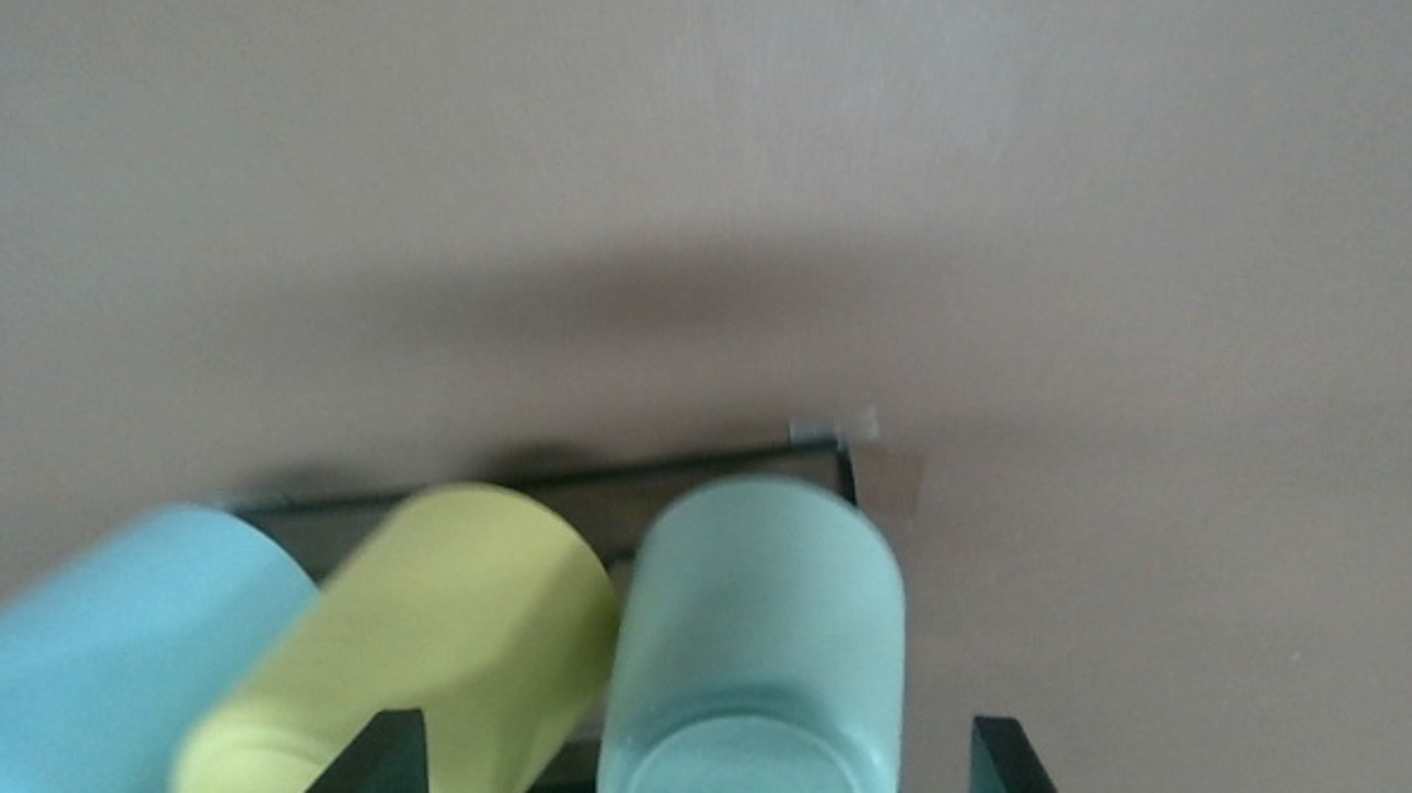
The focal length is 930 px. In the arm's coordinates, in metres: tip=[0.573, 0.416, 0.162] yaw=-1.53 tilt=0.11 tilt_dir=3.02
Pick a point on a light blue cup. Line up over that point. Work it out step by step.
Light blue cup: pixel (748, 767)
Spot straight below the gripper: (707, 736)
Error right in the image ≈ 0.007 m
Error up in the image ≈ -0.006 m
Image right, in the arm's axes = (cos(yaw), sin(yaw)) = (cos(-1.53), sin(-1.53)) = (0.041, -0.999)
Image up, in the arm's axes = (-sin(yaw), cos(yaw)) = (0.999, 0.041)
Move = error right × image right + error up × image up = 0.007 × (0.041, -0.999) + (-0.006) × (0.999, 0.041) = (-0.006, -0.007) m
Goal = tip + move = (0.573, 0.416) + (-0.006, -0.007) = (0.567, 0.409) m
Distance to move = √((-0.006)² + (-0.007)²) = 0.009 m
Lined up already (within 0.02 m)? 0.009 < 0.02, so yes
